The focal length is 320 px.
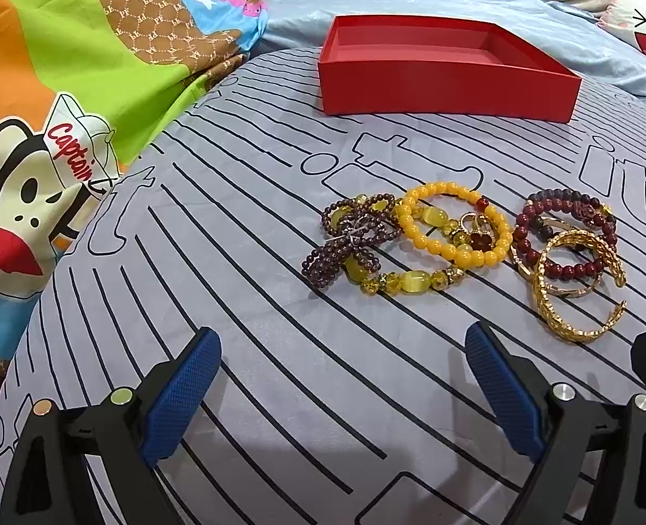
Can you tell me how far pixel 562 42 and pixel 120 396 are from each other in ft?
2.323

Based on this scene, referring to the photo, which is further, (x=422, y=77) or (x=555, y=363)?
(x=422, y=77)

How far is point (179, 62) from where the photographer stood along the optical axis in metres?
0.326

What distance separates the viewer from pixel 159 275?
0.167 m

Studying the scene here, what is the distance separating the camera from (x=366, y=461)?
0.103 m

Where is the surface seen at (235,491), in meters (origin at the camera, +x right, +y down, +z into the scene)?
(-0.035, 0.089, 0.099)

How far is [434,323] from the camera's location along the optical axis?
13.5 cm

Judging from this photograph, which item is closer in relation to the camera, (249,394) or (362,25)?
(249,394)

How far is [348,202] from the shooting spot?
6.71 inches

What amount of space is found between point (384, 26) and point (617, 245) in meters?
0.405

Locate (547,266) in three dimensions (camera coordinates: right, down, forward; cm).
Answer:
(11.5, 0.5, 13.8)

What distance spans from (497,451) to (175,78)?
444 millimetres

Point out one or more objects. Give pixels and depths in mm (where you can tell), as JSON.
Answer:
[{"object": "yellow bead bracelet", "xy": [454, 227]}, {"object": "red box", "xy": [446, 96], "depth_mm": 227}, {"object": "grey sheet", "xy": [246, 230], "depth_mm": 181}]

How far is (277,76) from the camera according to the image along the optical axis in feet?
1.108

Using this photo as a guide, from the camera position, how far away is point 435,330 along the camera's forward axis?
0.132 metres

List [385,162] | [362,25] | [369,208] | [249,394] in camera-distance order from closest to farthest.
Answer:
[249,394]
[369,208]
[385,162]
[362,25]

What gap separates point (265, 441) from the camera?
0.368 ft
